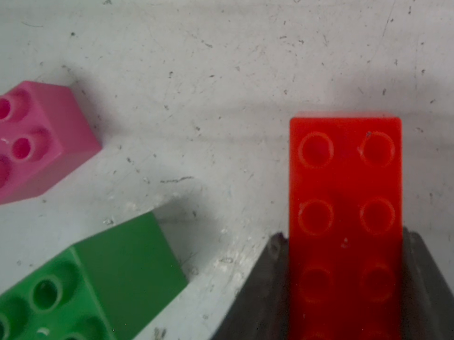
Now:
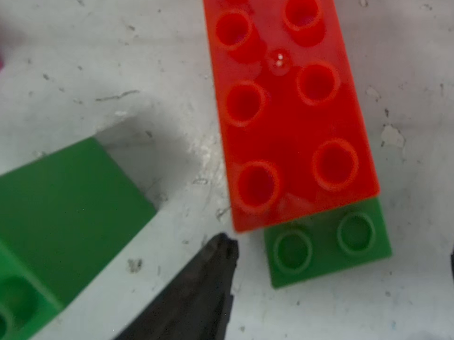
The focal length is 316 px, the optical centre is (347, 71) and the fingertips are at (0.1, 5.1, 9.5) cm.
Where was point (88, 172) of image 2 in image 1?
[146, 241]
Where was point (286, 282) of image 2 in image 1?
out of view
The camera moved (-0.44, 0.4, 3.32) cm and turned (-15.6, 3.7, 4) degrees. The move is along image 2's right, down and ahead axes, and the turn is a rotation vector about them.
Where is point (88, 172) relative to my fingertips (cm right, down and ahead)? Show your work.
Match in image 1: (146, 241)
Lens distortion: small
Corrected for the turn = (146, 241) rotated by (15.6, -3.7, -4) degrees = (148, 159)
Disparity in x = 148 - 88 = 60 px
Pixels from centre = 148 - 347 = -199 px
Depth = (focal length * move right - pixels from centre * move ahead) / disparity = (316 * (-0.44) - (-199) * 3.32) / 60 = (-139.04 - (-660.68)) / 60 = 521.64 / 60 = 8.7 cm
Right of the camera: about -7.1 cm
Down from the camera: about 2.6 cm
Offset = (right, down, depth) - fingertips = (-7.1, 2.6, 8.7) - (0.1, 5.1, 9.5) = (-7.2, -2.5, -0.8) cm
Between the fingers? no
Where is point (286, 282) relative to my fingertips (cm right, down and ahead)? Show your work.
Match in image 1: out of view, so can't triangulate
Depth by eye: about 7.9 cm
Right of the camera: about -1.5 cm
Down from the camera: about 4.9 cm
Offset = (right, down, depth) - fingertips = (-1.5, 4.9, 7.9) - (0.1, 5.1, 9.5) = (-1.6, -0.2, -1.6) cm
Between the fingers? yes
